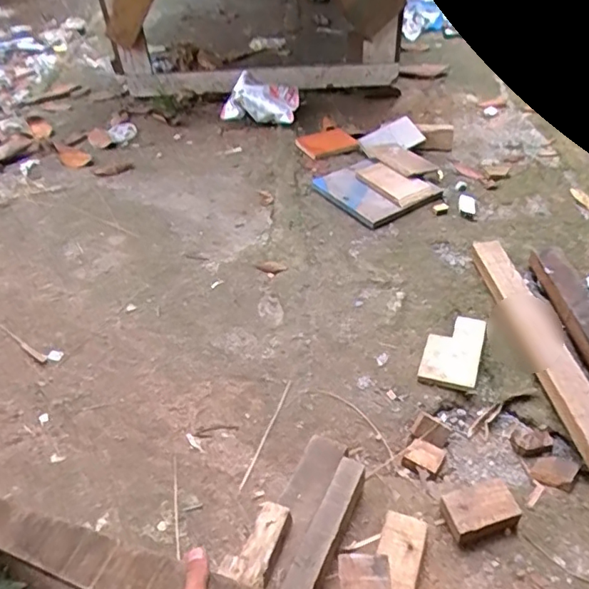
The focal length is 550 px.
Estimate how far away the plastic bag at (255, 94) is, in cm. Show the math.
Edge pixels: (223, 104), (299, 104)
Physical span: about 25.8 cm
Span in the image = 299 - 223 = 76 px
Distance from the camera = focal length * physical span / span in the image = 550 * 25.8 / 76 = 186.7 cm
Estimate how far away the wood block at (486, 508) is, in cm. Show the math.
Edge pixels: (446, 523), (513, 497)
Physical span: about 10.4 cm
Span in the image = sqrt((513 - 446)^2 + (523 - 497)^2) = 72 px
Distance from the camera = focal length * physical span / span in the image = 550 * 10.4 / 72 = 79.4 cm
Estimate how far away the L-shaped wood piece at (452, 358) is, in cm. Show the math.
Edge pixels: (458, 316), (445, 387)
Physical span: about 13.7 cm
Span in the image = sqrt((458 - 445)^2 + (387 - 316)^2) = 72 px
Distance from the camera = focal length * physical span / span in the image = 550 * 13.7 / 72 = 104.7 cm
